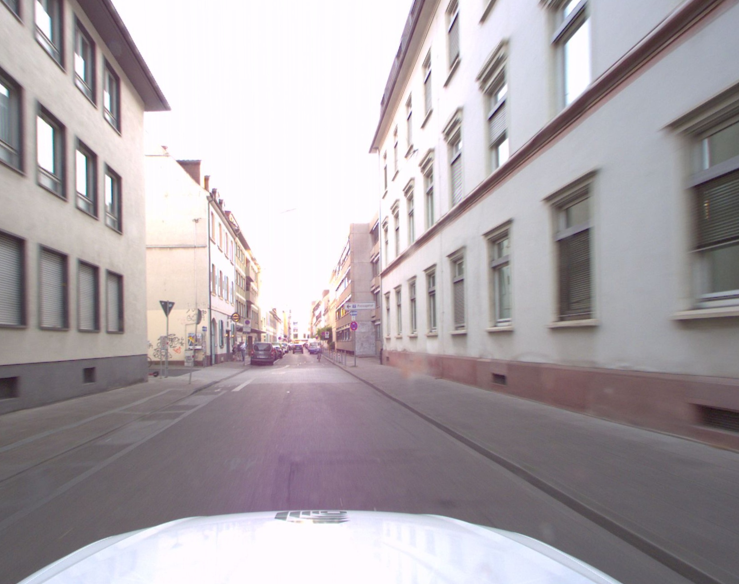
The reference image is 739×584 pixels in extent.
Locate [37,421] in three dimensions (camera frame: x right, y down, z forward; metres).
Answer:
(-6.67, 2.52, 7.71)

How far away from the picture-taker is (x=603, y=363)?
27.2 ft

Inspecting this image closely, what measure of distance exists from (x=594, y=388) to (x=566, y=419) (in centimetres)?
87

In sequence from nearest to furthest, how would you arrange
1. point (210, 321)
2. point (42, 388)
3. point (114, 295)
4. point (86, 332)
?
1. point (42, 388)
2. point (86, 332)
3. point (114, 295)
4. point (210, 321)

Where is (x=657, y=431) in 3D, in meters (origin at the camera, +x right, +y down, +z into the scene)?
(4.03, 2.01, 6.81)

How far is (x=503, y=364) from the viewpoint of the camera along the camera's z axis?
38.9ft

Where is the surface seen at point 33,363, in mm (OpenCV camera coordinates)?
(-7873, 1601, 9141)

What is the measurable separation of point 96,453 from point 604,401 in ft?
27.4

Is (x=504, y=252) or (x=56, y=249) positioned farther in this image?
(x=504, y=252)

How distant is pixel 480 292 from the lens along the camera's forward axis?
13532 millimetres

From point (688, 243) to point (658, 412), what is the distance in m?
2.37

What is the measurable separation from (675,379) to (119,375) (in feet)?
48.1

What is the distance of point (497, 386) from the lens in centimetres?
1219

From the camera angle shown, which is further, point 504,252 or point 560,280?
point 504,252

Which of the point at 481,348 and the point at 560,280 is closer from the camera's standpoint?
the point at 560,280

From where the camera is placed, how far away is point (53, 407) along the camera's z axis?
9.42 m

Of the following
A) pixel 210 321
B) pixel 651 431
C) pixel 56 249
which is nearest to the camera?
pixel 651 431

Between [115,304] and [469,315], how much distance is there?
11791 mm

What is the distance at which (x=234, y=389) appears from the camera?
14.6 meters

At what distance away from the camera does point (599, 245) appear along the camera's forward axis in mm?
8546

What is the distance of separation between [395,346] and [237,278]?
23.3m

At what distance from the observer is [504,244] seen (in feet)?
43.3

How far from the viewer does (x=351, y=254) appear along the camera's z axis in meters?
47.2
